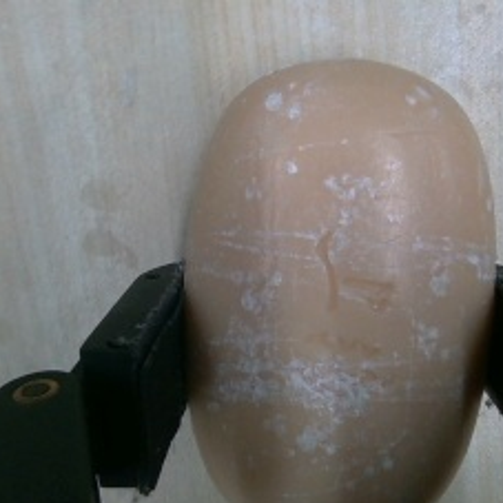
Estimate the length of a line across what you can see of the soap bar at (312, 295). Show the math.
Actual span ≈ 5.1 cm
Edge pixels: (187, 295), (490, 295)
Span in the image = 490 - 187 = 303 px
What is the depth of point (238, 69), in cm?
10.4
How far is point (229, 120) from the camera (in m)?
0.080
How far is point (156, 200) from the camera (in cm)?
10.7
